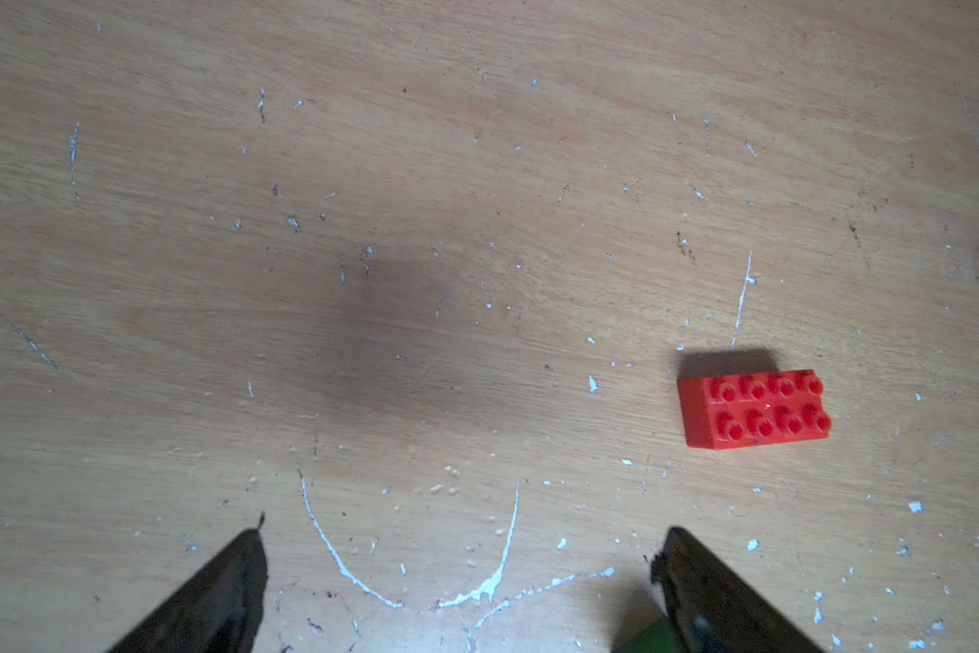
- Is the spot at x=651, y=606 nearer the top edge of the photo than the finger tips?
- No
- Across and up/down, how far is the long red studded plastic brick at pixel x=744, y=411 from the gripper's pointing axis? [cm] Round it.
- 14 cm right; 4 cm down
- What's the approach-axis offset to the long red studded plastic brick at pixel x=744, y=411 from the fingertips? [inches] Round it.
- About 4 in
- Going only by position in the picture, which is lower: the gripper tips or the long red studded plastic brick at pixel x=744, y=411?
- The gripper tips
